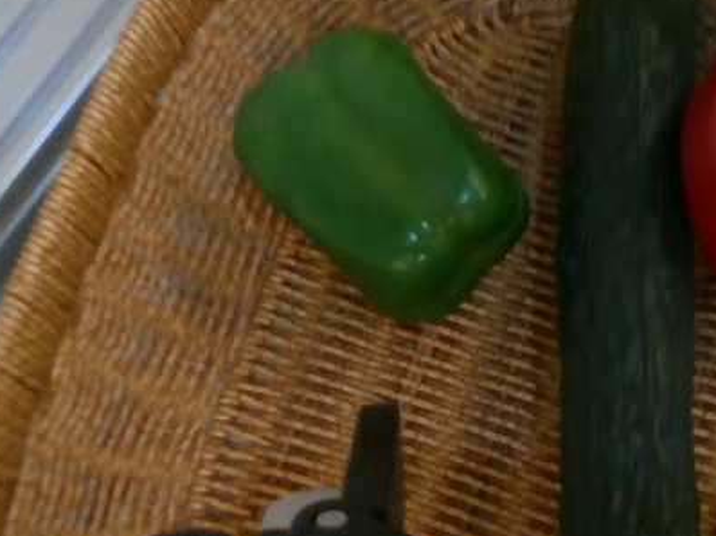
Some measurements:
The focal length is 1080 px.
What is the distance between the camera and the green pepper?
0.307 meters.
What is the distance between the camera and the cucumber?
0.301 meters.
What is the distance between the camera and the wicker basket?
0.343 meters.
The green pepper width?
0.057 meters.
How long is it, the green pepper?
0.086 meters.
